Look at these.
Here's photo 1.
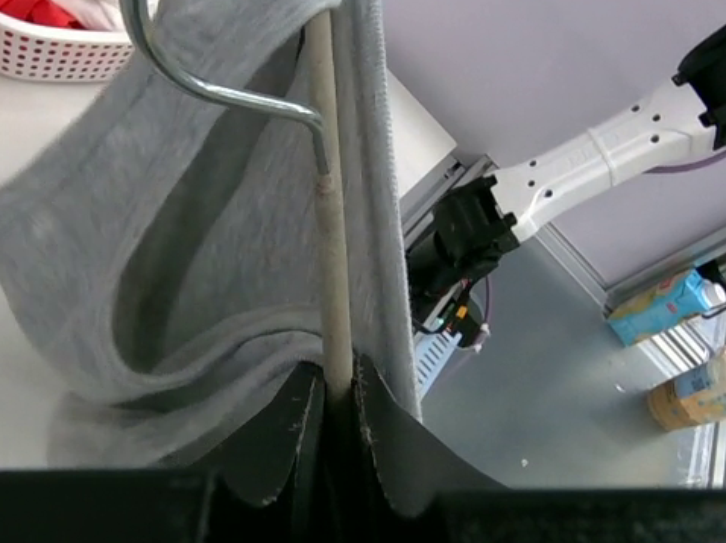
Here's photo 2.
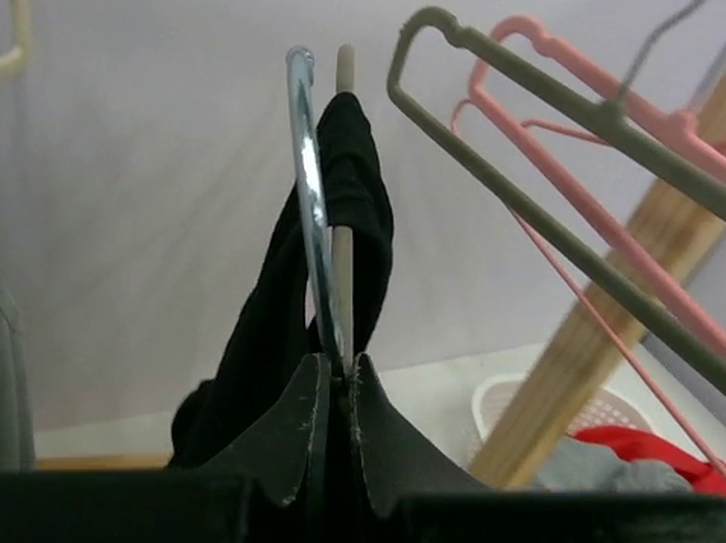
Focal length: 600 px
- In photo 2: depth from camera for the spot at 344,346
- The spot at 344,346 sits about 140 millimetres away.
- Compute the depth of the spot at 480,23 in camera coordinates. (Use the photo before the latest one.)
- 829 millimetres.
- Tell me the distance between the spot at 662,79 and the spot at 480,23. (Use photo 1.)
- roughly 245 millimetres
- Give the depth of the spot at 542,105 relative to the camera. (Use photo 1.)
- Depth: 845 millimetres.
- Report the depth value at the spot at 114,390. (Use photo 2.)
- 615 millimetres.
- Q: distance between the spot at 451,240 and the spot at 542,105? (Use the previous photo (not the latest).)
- They're about 347 millimetres apart.
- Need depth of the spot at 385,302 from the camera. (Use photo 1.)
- 139 millimetres or so.
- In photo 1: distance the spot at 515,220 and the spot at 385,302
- 465 millimetres
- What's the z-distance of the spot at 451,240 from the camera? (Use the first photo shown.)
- About 611 millimetres from the camera.
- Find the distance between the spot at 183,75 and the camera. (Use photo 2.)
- Somewhere near 437 millimetres.
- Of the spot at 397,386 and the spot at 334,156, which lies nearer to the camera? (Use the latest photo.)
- The spot at 334,156 is in front.
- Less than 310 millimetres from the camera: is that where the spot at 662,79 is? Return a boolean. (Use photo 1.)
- False
